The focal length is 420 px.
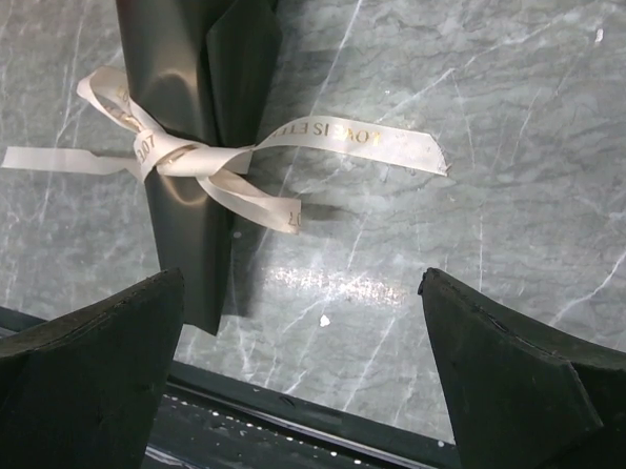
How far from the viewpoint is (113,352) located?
0.323ft

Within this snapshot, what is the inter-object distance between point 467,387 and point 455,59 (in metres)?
0.24

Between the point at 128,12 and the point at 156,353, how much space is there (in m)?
0.25

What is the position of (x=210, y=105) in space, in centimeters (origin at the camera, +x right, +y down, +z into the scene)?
(-6.9, -8.7, 27.9)

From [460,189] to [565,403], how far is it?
23.3 centimetres

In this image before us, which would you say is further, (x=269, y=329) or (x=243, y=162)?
(x=269, y=329)

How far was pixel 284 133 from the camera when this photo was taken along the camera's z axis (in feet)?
1.00

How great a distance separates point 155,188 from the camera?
1.033 feet

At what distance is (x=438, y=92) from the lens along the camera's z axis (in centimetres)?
28.0

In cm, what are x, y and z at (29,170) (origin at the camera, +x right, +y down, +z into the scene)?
(-33.4, -7.5, 48.5)

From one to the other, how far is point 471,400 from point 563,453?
0.04 meters

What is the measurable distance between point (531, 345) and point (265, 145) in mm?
258

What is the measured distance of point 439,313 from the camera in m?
0.13

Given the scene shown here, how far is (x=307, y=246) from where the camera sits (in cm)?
33.5

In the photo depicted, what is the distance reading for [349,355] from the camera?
328 mm

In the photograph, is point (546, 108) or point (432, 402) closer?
point (546, 108)

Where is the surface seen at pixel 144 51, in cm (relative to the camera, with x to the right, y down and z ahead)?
(-11.4, -12.4, 27.7)

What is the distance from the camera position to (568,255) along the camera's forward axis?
256 mm

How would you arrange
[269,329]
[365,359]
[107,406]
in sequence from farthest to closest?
[269,329], [365,359], [107,406]

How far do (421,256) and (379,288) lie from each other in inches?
1.61

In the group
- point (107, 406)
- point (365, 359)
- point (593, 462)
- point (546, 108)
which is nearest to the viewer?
point (593, 462)

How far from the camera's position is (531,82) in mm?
255
